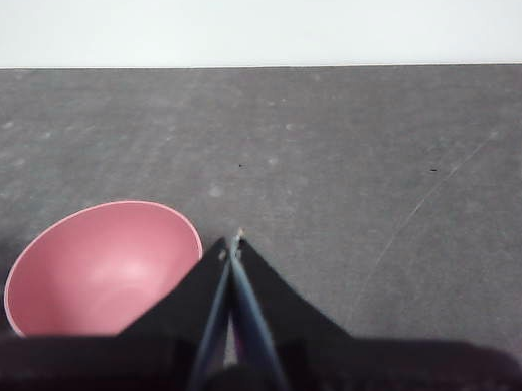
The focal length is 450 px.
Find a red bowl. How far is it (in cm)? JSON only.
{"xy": [88, 277], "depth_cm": 41.0}
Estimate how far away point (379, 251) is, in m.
0.437
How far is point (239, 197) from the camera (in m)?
0.518
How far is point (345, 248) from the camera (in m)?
0.444
